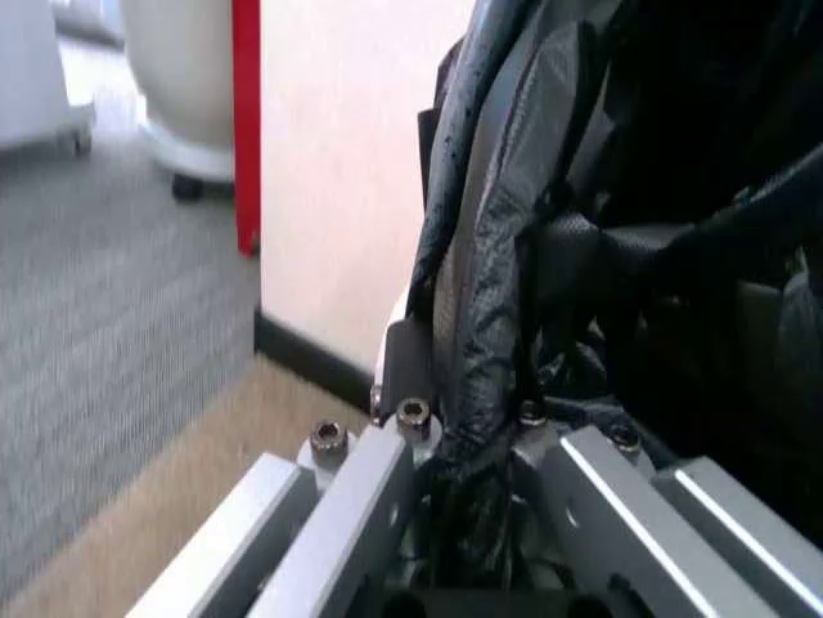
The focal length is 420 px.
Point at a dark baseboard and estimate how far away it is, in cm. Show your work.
Location: (318, 366)
Opposite edges: (302, 377), (320, 346)
Size in the image = sqrt((320 - 302)^2 + (377 - 346)^2) = 36 px
Real size ≈ 4.9 cm
Depth = focal length * real size / size in the image = 420 * 4.9 / 36 = 57.2 cm
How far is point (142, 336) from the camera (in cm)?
58.7
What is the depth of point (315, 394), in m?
0.577
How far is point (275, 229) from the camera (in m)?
0.542
